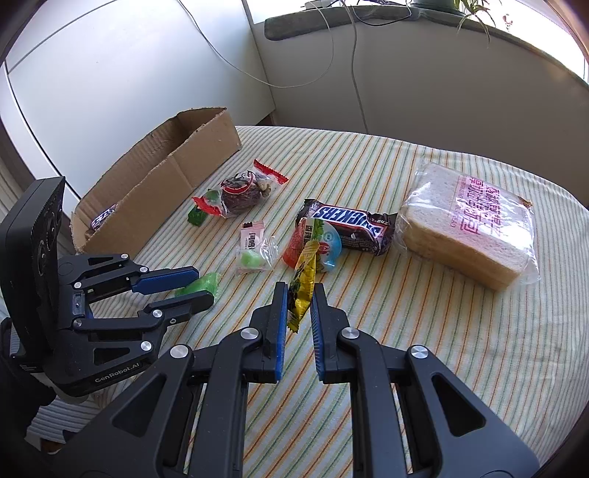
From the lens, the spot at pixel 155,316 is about 12.1 cm away.
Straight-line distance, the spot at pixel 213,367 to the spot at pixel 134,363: 7.8 cm.
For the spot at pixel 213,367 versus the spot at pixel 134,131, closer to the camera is the spot at pixel 213,367.
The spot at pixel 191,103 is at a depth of 42.3 cm.
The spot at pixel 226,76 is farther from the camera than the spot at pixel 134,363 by 38.4 cm.
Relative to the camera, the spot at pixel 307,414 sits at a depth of 10.3 cm.
